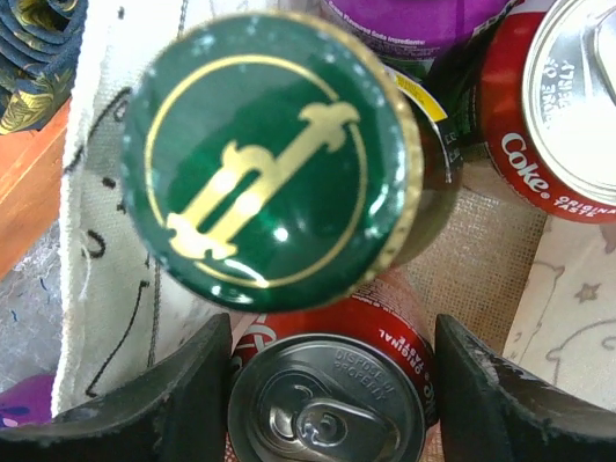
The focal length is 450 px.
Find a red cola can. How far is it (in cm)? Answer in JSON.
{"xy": [331, 410], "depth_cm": 11.3}
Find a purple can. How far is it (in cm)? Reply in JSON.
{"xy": [409, 24], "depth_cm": 10.7}
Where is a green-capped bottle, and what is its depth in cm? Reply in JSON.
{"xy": [266, 126], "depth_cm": 6.2}
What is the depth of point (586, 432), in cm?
5.3
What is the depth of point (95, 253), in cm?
7.6
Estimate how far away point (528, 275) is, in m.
0.22
